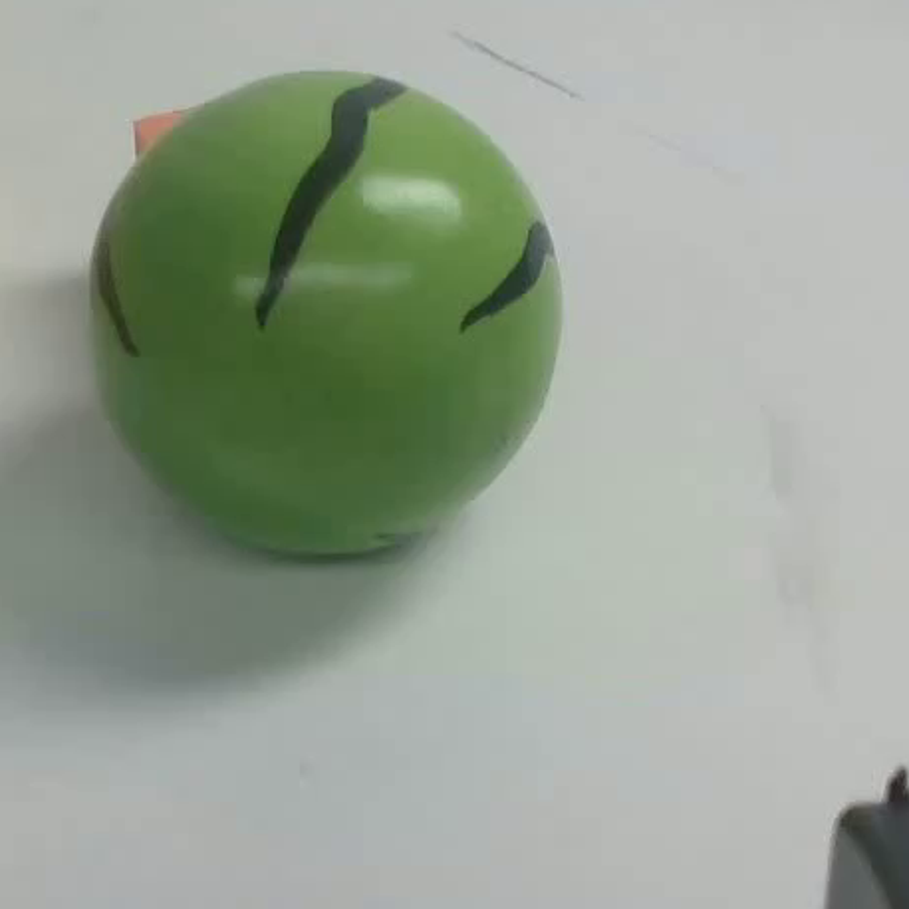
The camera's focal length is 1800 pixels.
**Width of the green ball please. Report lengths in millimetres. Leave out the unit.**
72

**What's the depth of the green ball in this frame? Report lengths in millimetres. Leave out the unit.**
256

